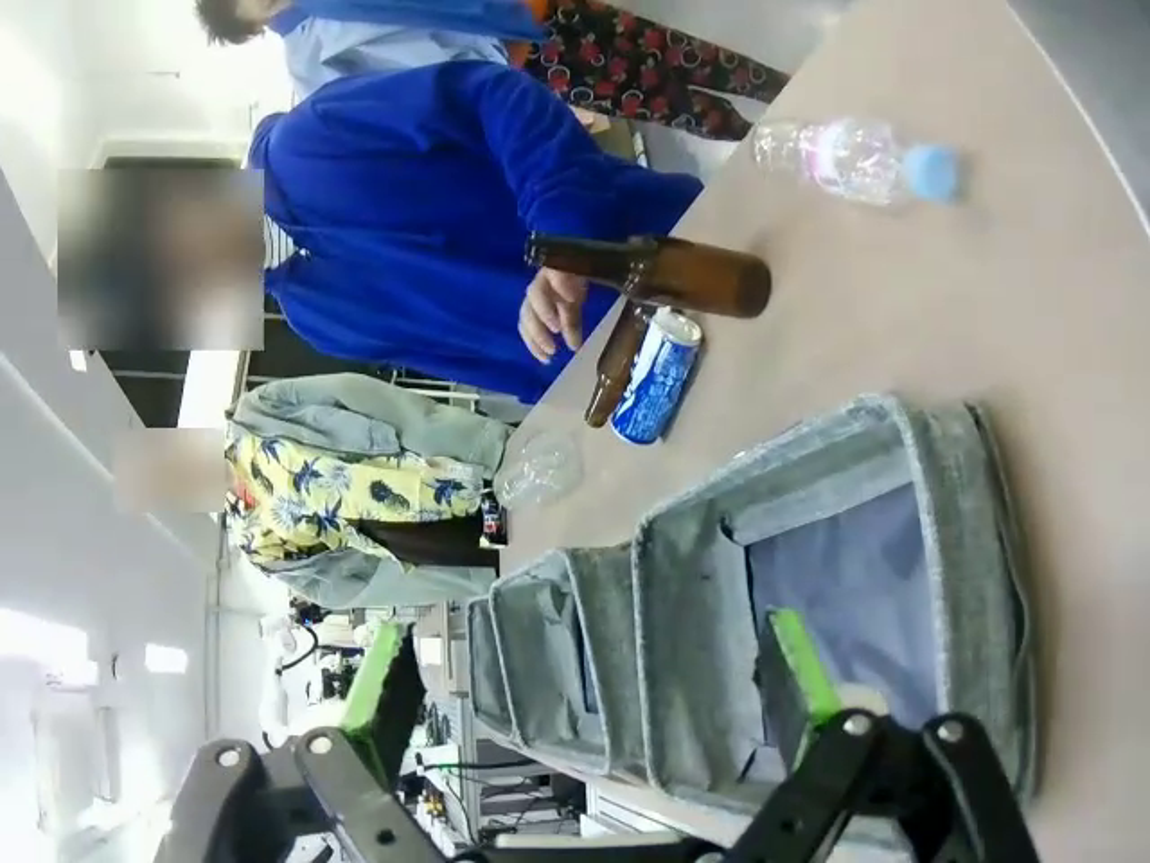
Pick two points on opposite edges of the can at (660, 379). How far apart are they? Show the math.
Actual size ≈ 5.1 cm
Edge pixels: (633, 368), (683, 389)
Size in the image = √((683 − 633)² + (389 − 368)²) = 54 px
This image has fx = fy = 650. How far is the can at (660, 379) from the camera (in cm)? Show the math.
Depth = focal length × actual size ÷ size in the image = 650 × 5.1 ÷ 54 = 61.4 cm
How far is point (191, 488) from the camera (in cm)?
130.4
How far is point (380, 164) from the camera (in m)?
0.760
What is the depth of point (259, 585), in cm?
546.5
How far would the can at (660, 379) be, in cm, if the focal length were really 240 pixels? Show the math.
Depth = focal length × actual size ÷ size in the image = 240 × 5.1 ÷ 54 = 22.7 cm
